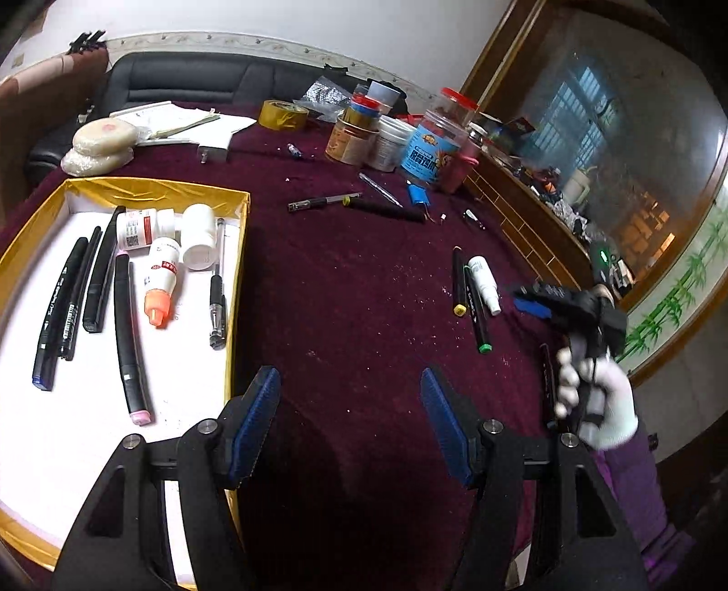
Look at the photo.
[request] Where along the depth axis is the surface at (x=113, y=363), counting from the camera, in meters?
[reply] 0.135 m
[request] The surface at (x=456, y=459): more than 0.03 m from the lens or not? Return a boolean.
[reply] true
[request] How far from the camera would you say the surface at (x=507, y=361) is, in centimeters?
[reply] 30.1 cm
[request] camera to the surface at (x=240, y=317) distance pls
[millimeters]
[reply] 207 mm
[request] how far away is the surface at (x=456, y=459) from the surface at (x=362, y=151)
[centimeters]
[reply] 51.0 cm
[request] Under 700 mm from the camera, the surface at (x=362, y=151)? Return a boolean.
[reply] true
